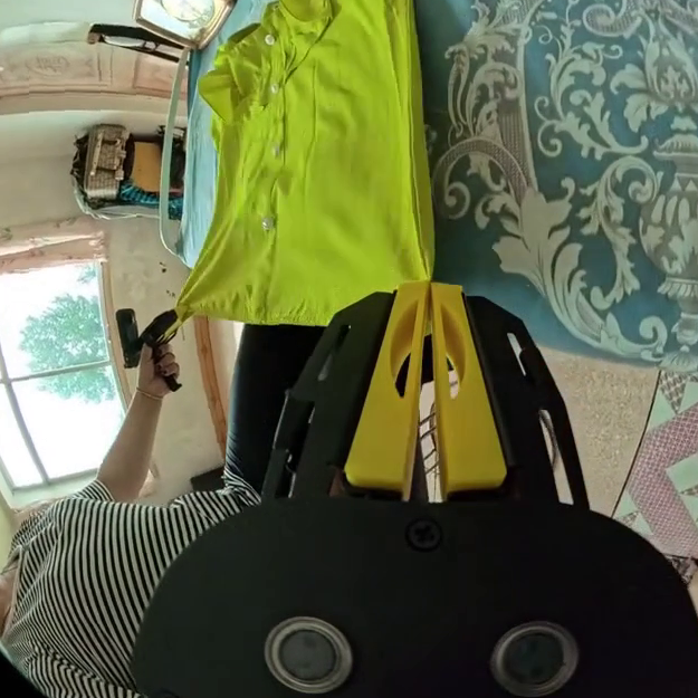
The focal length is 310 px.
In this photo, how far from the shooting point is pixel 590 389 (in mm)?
711

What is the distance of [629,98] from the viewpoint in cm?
11.4

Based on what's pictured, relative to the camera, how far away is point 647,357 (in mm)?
170

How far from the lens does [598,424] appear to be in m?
0.713

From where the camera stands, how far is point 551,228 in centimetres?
19.4

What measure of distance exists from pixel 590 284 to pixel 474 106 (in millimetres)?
196

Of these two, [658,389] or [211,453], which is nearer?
[658,389]

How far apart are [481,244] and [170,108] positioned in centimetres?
155.4

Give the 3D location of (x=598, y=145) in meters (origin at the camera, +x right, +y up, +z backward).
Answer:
(0.176, 0.146, -0.146)

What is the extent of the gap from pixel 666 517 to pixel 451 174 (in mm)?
1140

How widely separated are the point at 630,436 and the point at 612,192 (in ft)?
2.802

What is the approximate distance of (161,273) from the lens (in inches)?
132.94

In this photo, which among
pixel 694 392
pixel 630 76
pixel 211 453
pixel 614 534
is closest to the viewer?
pixel 614 534

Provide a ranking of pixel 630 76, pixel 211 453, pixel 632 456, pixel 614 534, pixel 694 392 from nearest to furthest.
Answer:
pixel 614 534 < pixel 630 76 < pixel 694 392 < pixel 632 456 < pixel 211 453

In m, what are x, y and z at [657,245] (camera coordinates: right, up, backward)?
(0.205, 0.064, -0.134)

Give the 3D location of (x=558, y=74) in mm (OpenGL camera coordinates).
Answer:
(158, 219, -148)

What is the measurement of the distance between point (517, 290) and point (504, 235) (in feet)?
0.162

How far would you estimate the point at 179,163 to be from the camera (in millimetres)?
2373

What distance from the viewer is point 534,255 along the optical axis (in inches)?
8.30

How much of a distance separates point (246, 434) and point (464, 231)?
1.820 feet

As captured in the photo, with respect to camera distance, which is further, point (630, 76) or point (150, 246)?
point (150, 246)

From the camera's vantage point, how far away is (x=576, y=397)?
748 millimetres

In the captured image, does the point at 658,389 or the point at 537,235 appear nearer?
the point at 537,235
